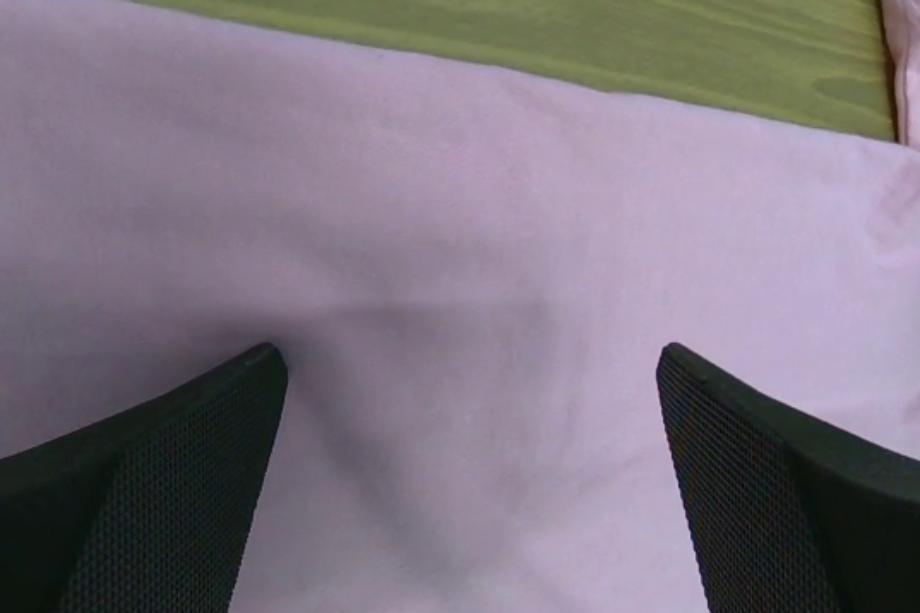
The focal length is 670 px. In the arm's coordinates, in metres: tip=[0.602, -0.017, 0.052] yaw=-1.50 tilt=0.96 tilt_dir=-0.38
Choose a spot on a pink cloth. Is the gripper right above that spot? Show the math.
Pink cloth: at (473, 250)
Spot straight below the gripper: (414, 341)
Offset right in the picture ≈ 0.017 m
Offset up in the picture ≈ 0.023 m
Picture right, in the arm's axes = (cos(yaw), sin(yaw)) = (cos(-1.50), sin(-1.50)) = (0.071, -0.997)
Picture up, in the arm's axes = (-sin(yaw), cos(yaw)) = (0.997, 0.071)
Move = offset right · picture right + offset up · picture up = 0.017 · (0.071, -0.997) + 0.023 · (0.997, 0.071) = (0.024, -0.015) m
Target = tip + move = (0.602, -0.017) + (0.024, -0.015) = (0.626, -0.032) m
Length of the move = √(0.024² + (-0.015)²) = 0.028 m
Lined up (within 0.02 m)? 0.028 ≥ 0.02, so no
